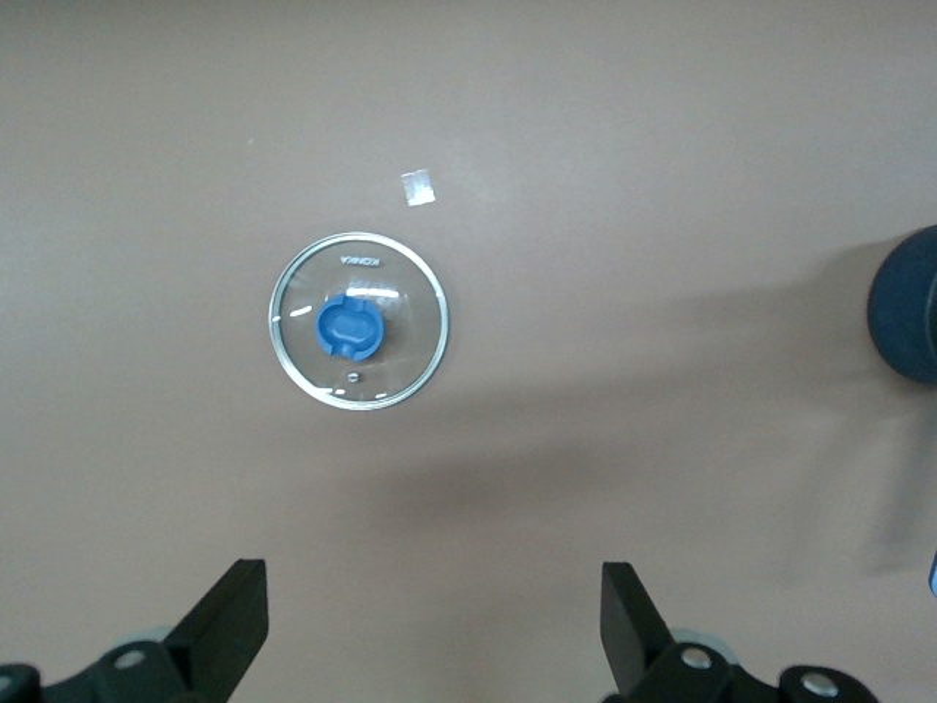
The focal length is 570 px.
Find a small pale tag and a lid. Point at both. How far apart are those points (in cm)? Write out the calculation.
Small pale tag: pixel (419, 185), depth ≈ 53.5 cm
Lid: pixel (357, 340), depth ≈ 50.9 cm
Difference in the image plane ≈ 15.6 cm
Depth difference = 53.5 − 50.9 = 2.6 cm
Distance = √(difference in the image plane² + depth difference²) = √(15.6² + 2.6²) = 15.8 cm
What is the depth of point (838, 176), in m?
0.53
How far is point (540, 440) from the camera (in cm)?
57.0
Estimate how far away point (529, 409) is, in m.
0.57
